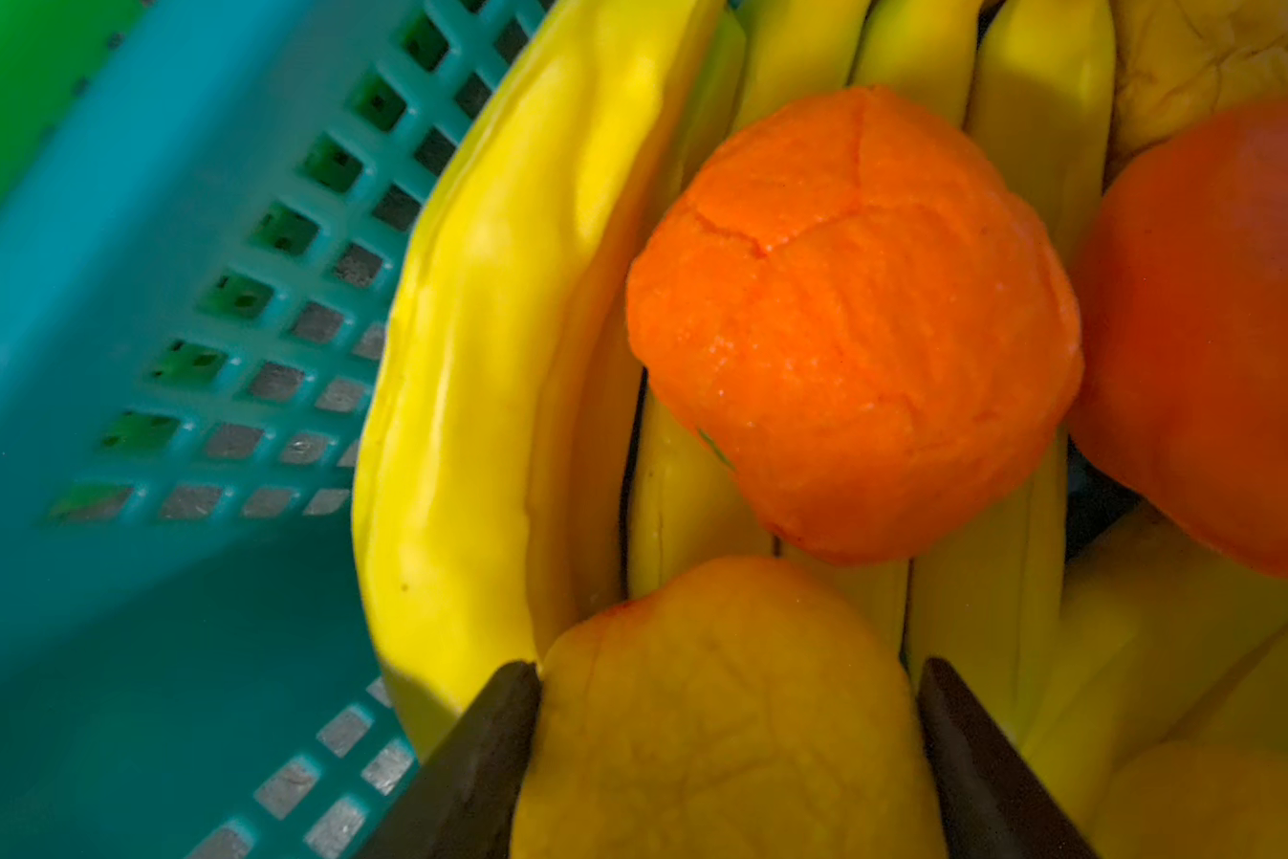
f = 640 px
A grasp on the orange fruit seen at (854, 321) requires a jaw opening of about 1.9 in.
Along the camera's viewing axis, the blue basket is 3.7 in out.
